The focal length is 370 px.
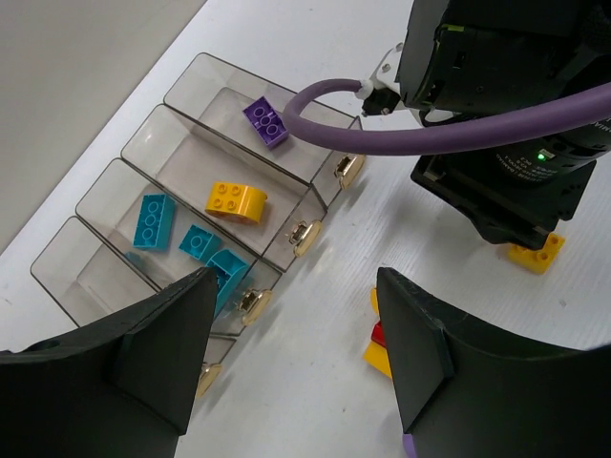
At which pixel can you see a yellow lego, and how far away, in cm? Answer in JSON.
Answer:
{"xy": [236, 200], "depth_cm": 37.8}

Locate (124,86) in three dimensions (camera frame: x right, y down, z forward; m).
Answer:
(-0.259, -0.208, 0.521)

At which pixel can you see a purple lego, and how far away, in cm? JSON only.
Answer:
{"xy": [266, 122], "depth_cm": 43.4}

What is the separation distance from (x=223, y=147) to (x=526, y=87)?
1.134 feet

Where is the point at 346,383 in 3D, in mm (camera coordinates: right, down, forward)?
(34, 134, 335)

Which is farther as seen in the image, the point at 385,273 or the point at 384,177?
the point at 384,177

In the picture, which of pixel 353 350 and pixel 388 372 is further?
pixel 353 350

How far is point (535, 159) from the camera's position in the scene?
0.197 metres

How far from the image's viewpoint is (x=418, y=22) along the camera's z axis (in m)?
0.149

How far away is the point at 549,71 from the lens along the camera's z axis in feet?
0.455

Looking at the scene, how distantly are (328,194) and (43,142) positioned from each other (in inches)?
14.96

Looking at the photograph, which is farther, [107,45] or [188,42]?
[188,42]

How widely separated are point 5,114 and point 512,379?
554 mm

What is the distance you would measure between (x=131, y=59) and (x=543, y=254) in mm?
549

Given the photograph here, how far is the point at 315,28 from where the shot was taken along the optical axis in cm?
47.8

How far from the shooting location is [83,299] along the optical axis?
17.03 inches

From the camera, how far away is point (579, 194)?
0.764ft

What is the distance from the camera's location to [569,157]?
0.185 metres

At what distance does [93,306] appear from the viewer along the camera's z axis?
43.0 cm
